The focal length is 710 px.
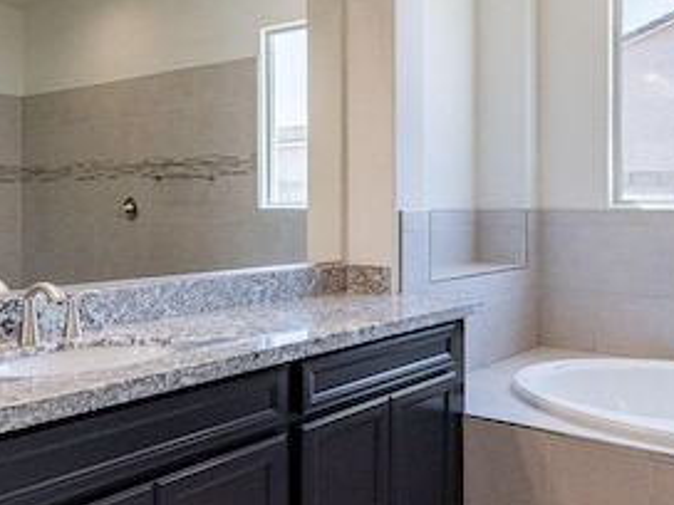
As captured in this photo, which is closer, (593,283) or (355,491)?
(355,491)

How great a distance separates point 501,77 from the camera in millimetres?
3234

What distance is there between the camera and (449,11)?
3.17 meters

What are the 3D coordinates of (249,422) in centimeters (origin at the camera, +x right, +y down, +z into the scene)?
(-18, 36, 163)

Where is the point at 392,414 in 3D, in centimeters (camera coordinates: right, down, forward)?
(17, 44, 201)

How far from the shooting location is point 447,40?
317 cm

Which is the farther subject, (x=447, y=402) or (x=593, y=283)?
(x=593, y=283)

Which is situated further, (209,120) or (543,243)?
(543,243)

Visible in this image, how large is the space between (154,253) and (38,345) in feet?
1.50

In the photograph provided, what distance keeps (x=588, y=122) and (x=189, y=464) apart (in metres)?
2.35

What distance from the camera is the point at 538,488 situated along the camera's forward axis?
7.15ft

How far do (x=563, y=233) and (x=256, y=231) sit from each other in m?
1.52

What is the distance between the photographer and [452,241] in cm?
321

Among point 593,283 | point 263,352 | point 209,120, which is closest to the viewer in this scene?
point 263,352

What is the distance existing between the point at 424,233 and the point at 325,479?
106 centimetres

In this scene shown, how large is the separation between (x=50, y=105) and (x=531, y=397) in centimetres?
171

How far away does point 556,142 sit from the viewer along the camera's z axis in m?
3.19

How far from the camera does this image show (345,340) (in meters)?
1.82

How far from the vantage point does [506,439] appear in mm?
2238

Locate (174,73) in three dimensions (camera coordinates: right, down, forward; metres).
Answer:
(-0.48, -0.55, 2.20)

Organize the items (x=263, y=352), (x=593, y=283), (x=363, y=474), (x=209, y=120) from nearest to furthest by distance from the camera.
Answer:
(x=263, y=352) → (x=363, y=474) → (x=209, y=120) → (x=593, y=283)

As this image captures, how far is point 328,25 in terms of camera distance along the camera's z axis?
8.24 ft

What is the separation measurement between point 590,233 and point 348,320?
1599mm
